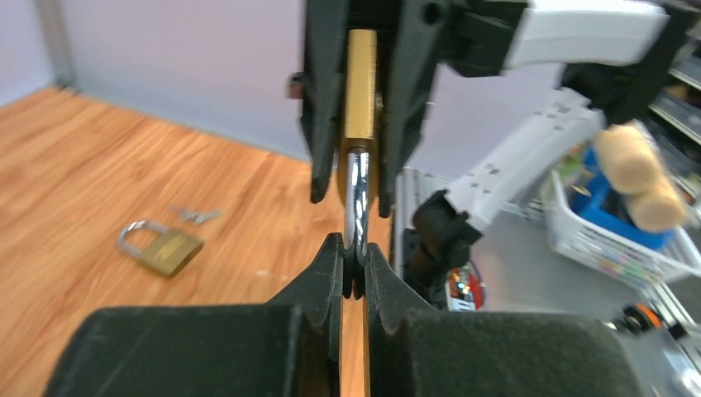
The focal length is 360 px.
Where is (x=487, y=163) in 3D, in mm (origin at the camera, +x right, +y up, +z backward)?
(166, 49, -453)

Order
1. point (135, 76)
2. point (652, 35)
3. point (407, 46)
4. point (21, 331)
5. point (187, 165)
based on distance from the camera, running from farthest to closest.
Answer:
point (135, 76) > point (187, 165) > point (21, 331) > point (652, 35) > point (407, 46)

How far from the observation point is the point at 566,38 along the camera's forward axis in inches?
11.96

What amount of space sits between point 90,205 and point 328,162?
0.523m

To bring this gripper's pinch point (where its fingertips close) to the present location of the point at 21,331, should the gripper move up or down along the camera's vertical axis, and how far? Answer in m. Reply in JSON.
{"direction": "down", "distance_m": 0.113}

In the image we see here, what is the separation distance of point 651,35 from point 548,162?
0.494 feet

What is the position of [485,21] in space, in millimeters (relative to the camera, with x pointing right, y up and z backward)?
(87, 121, -239)

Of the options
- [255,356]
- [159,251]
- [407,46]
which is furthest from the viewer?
[159,251]

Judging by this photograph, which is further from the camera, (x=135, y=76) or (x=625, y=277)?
(x=135, y=76)

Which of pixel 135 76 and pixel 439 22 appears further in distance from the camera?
pixel 135 76

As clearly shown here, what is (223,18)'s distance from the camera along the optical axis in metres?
0.649

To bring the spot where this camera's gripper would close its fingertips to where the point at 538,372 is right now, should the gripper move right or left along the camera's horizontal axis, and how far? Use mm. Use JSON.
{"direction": "right", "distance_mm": 17}

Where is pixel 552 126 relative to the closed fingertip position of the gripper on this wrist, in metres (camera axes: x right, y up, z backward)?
(0.228, 0.106, -0.262)

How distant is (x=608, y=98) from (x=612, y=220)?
38.8 cm

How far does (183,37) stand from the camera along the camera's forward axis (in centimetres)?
67.6

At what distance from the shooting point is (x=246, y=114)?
0.763 m

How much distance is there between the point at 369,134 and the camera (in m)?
0.116

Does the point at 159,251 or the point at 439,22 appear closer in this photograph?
the point at 439,22

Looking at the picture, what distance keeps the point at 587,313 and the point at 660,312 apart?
180mm

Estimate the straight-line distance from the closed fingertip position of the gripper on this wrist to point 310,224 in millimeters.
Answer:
447

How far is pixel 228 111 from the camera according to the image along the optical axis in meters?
0.763

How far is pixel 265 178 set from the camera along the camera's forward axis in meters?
0.650

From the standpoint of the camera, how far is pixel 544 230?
764 mm

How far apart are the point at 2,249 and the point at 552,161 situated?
2.178 feet

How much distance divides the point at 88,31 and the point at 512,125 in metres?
0.858

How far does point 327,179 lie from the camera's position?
12.8 cm

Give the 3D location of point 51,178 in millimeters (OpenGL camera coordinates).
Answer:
(-448, 35, -517)
